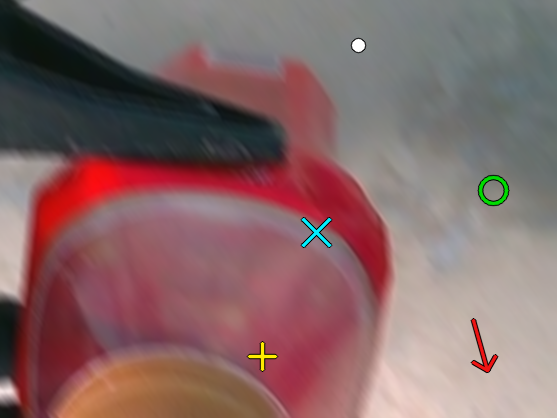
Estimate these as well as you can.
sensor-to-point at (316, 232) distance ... 119 millimetres.
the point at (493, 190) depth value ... 338 millimetres.
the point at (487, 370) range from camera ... 320 millimetres.
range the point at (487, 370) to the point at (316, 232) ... 223 millimetres.
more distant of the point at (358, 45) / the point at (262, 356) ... The point at (358, 45).
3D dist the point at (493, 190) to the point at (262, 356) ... 242 millimetres.
